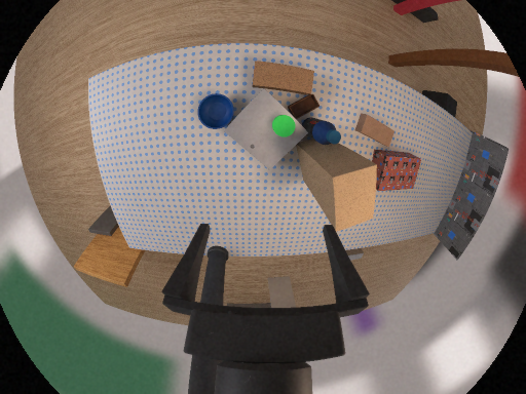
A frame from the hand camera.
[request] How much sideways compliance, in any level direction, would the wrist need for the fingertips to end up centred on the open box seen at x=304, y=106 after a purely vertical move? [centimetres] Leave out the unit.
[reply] 16.6
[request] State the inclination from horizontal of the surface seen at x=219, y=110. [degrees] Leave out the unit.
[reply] 1
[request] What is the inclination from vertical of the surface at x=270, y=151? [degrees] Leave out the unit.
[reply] 90
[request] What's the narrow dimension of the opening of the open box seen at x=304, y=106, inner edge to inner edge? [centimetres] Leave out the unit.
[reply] 3.5
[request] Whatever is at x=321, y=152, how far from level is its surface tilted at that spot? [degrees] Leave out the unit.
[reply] 90
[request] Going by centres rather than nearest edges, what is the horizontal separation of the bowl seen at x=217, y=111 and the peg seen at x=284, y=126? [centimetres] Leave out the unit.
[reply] 17.2
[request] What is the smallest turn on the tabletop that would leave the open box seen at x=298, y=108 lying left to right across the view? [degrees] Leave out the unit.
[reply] 32
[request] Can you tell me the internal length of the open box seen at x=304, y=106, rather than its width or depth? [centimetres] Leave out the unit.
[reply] 7.4
